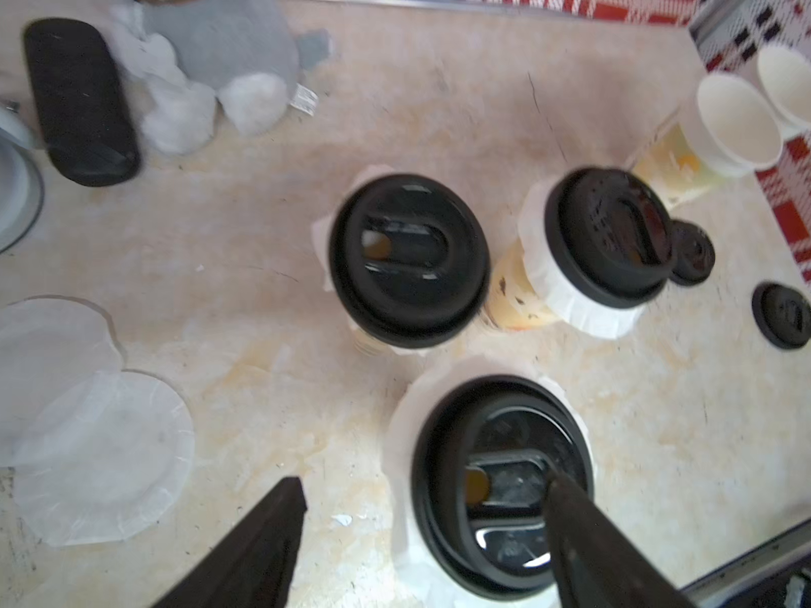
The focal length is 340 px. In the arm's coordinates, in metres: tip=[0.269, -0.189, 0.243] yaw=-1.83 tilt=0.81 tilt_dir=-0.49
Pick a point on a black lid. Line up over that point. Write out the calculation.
Black lid: at (412, 279)
Spot straight below the gripper: (386, 462)
Error right in the picture ≈ 0.006 m
Error up in the picture ≈ 0.078 m
Picture right, in the arm's axes = (cos(yaw), sin(yaw)) = (cos(-1.83), sin(-1.83)) = (-0.256, -0.967)
Picture up, in the arm's axes = (-sin(yaw), cos(yaw)) = (0.967, -0.256)
Move = error right * picture right + error up * picture up = 0.006 * (-0.256, -0.967) + 0.078 * (0.967, -0.256) = (0.074, -0.026) m
New position = tip + move = (0.269, -0.189) + (0.074, -0.026) = (0.343, -0.215) m
Distance to move = sqrt(0.074^2 + (-0.026)^2) = 0.078 m
Lined up before the move (within 0.02 m)? 0.078 >= 0.02, so no
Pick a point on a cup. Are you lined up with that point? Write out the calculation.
Cup: at (719, 138)
Spot straight below the gripper: (386, 462)
Error right in the picture ≈ 0.268 m
Error up in the picture ≈ 0.225 m
Picture right, in the arm's axes = (cos(yaw), sin(yaw)) = (cos(-1.83), sin(-1.83)) = (-0.256, -0.967)
Picture up, in the arm's axes = (-sin(yaw), cos(yaw)) = (0.967, -0.256)
Move = error right * picture right + error up * picture up = 0.268 * (-0.256, -0.967) + 0.225 * (0.967, -0.256) = (0.149, -0.317) m
New position = tip + move = (0.269, -0.189) + (0.149, -0.317) = (0.418, -0.506) m
Distance to move = sqrt(0.149^2 + (-0.317)^2) = 0.350 m
Lined up (within 0.02 m)? 0.350 >= 0.02, so no
